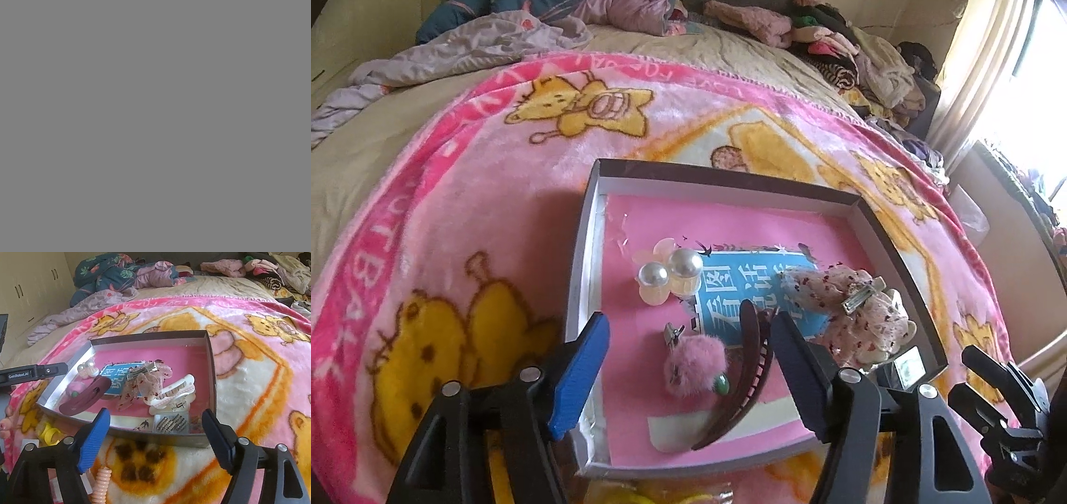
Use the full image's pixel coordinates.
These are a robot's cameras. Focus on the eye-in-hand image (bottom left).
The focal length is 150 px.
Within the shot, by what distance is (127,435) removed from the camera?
0.167 m

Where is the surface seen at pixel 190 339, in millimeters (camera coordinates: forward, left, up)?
(307, -75, 82)

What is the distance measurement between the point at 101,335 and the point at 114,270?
981mm

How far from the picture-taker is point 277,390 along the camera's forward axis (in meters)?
0.179

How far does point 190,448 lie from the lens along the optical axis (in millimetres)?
162

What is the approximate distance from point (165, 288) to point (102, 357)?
89.2 centimetres

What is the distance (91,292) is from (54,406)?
1.187m

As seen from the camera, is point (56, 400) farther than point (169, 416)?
Yes

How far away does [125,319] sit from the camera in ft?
1.738

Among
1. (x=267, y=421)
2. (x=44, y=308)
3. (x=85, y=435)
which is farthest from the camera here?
(x=44, y=308)

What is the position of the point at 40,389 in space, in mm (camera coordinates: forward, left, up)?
(315, 309, -33)

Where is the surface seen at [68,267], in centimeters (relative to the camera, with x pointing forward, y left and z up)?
(189.2, 167.6, 209.2)

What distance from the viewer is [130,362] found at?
1.012 feet

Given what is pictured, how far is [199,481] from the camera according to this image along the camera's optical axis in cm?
13.0

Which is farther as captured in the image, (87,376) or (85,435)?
(87,376)

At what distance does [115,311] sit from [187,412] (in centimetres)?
59.4

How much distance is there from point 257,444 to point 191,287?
3.263ft

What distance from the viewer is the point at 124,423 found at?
0.672 ft

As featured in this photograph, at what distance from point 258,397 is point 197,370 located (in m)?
0.119

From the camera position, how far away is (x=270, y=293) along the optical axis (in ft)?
2.917

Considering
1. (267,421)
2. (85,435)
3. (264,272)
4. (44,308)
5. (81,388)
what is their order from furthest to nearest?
(44,308)
(264,272)
(81,388)
(267,421)
(85,435)

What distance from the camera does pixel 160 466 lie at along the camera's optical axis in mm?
154

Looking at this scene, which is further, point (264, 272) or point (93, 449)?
point (264, 272)
